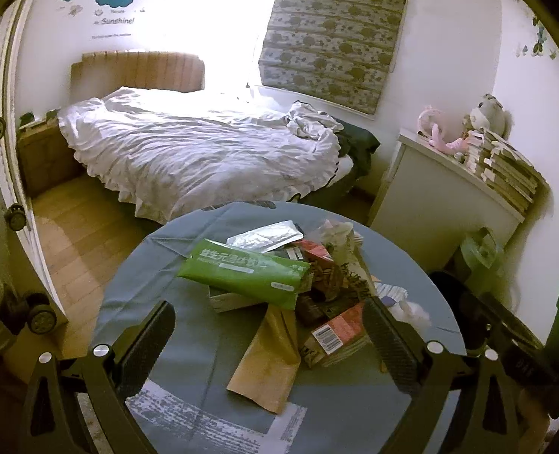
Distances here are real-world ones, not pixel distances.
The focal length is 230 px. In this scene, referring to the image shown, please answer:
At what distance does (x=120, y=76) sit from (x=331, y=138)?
6.609 feet

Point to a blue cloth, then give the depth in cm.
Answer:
[183,361], 19.8 cm

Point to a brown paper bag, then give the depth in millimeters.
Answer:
(270,361), 213 millimeters

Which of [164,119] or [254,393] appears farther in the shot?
[164,119]

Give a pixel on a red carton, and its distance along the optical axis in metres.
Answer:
(339,329), 0.221 metres

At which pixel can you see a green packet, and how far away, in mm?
[243,273], 239 mm

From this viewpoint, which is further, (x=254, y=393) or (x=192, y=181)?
(x=192, y=181)

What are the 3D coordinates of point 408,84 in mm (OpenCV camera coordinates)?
(1060, -1173, 1414)

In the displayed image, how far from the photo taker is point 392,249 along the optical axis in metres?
0.460

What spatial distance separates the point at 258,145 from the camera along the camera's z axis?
1.227 metres

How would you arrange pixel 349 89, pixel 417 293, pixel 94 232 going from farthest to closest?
pixel 349 89, pixel 94 232, pixel 417 293

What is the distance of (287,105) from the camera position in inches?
79.68

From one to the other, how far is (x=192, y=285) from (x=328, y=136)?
1.255 m

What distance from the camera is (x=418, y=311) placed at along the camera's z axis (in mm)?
259

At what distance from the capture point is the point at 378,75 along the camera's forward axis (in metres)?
1.504

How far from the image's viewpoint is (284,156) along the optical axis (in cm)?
93.0

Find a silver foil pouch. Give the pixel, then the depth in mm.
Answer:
(264,236), 300 mm

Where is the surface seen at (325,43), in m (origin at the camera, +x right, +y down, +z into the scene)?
(0.432, -1.650, 1.567)

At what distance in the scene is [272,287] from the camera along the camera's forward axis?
0.739 ft

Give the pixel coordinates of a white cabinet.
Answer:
(446,196)

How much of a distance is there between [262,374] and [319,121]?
5.612 feet

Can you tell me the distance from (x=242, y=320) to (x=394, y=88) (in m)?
2.029

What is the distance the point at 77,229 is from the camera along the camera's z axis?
37.77 inches
